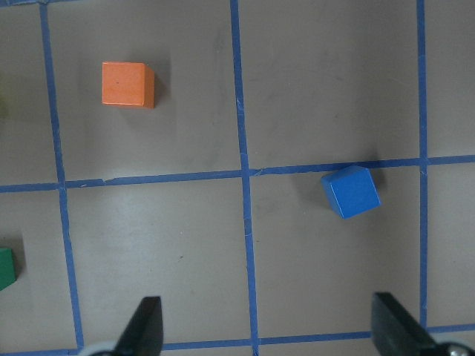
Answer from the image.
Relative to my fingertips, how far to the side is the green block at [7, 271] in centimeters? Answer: 32.1 centimetres to the left
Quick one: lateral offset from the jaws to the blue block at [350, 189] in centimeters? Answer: 12.0 centimetres to the right
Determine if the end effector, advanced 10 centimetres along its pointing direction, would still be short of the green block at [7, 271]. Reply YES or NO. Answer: YES
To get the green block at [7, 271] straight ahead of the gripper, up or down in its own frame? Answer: Down
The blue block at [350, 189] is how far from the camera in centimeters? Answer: About 40.9 centimetres
